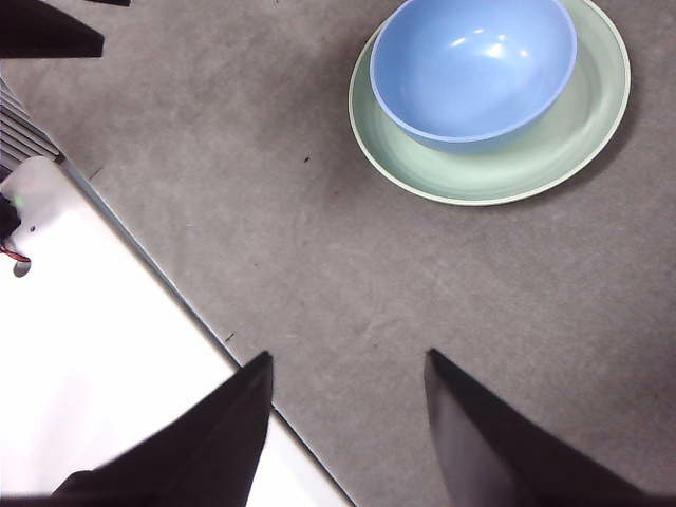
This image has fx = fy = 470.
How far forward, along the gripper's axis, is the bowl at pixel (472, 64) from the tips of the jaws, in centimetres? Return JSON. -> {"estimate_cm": 30.4}
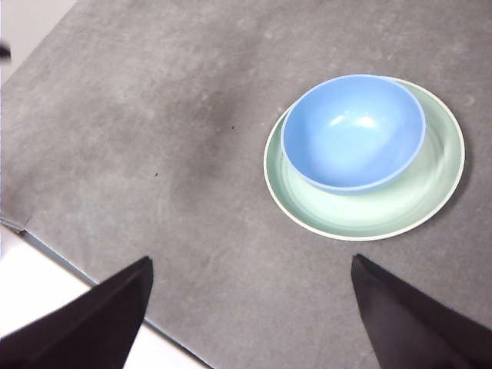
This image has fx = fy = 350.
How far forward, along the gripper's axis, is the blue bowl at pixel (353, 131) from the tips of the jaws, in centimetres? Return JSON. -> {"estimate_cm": 29.4}
